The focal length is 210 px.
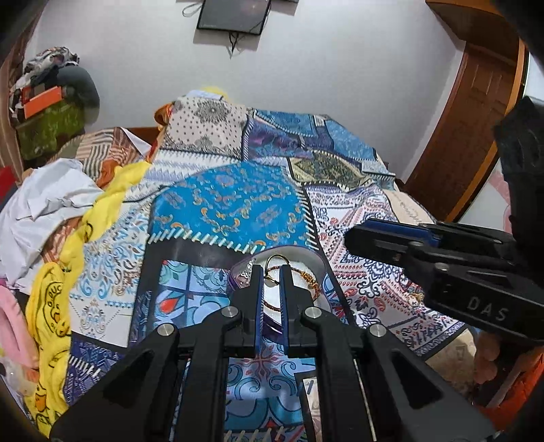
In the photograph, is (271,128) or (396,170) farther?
(396,170)

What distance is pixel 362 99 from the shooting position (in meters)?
1.36

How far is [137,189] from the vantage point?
32.8cm

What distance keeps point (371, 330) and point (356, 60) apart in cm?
170.5

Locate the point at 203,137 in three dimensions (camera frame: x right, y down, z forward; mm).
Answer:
(-179, -212, 492)

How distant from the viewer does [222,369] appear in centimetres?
5.2

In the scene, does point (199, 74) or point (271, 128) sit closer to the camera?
point (271, 128)

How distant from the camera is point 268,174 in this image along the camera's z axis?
41.4 cm

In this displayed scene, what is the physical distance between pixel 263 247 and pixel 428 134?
2342mm

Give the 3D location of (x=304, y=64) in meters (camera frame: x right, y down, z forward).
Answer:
(0.214, -1.053, 1.124)

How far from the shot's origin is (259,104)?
1301 millimetres

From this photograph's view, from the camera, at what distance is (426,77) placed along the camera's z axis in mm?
1192

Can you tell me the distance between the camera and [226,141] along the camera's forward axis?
507mm

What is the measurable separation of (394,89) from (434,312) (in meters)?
1.86

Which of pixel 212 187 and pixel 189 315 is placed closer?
pixel 189 315

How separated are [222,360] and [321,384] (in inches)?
1.27

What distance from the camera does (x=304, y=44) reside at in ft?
3.33
